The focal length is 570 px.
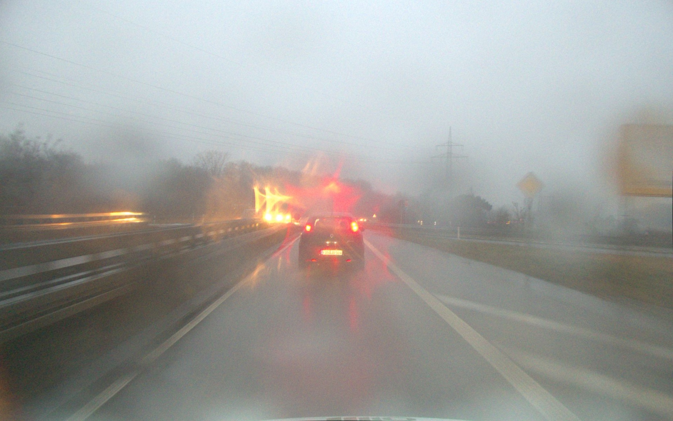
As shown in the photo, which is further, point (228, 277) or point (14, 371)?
point (228, 277)

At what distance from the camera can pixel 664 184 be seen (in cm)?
1433

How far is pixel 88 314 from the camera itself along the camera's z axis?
22.5ft

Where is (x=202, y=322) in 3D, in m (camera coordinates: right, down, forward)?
(-1.95, 1.54, 7.94)

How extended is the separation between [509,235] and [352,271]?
267 inches

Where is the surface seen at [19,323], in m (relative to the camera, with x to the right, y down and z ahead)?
(-2.79, 0.96, 4.90)

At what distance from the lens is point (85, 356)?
17.9 feet

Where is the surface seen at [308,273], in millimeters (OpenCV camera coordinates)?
(-768, 1430, 12887)

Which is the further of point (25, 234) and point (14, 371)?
point (25, 234)

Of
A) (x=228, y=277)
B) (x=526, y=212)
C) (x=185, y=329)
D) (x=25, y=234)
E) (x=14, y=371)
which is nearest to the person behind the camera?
(x=14, y=371)

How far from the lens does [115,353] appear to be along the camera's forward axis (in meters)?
5.73

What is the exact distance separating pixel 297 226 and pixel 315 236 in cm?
46

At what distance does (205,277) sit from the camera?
1108 centimetres

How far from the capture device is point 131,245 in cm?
846

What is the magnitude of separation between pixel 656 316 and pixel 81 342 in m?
9.24

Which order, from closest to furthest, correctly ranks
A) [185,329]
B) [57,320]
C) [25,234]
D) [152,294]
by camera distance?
[57,320], [185,329], [152,294], [25,234]

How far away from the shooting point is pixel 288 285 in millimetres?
12710

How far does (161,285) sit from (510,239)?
448 inches

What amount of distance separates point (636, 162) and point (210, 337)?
1204cm

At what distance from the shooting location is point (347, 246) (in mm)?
12878

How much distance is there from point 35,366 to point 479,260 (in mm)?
17091

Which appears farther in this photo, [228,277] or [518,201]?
[518,201]

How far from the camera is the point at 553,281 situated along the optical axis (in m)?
13.9
